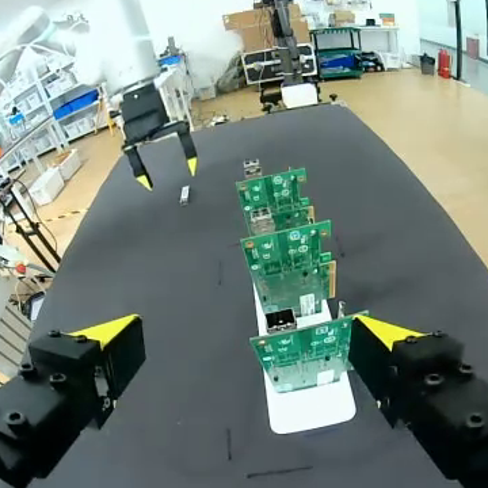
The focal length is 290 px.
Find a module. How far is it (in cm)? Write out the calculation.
Pixel: (273, 205)
Opposite edges: (242, 209), (301, 196)
Apparent span = √((301 − 242)² + (209 − 196)²) = 60 px
Actual span ≈ 5.7 cm
Depth = focal length × actual span / apparent span = 290 × 5.7 / 60 = 27.6 cm
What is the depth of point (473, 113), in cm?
215.2
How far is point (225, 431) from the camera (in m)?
0.216
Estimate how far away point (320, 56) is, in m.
3.294
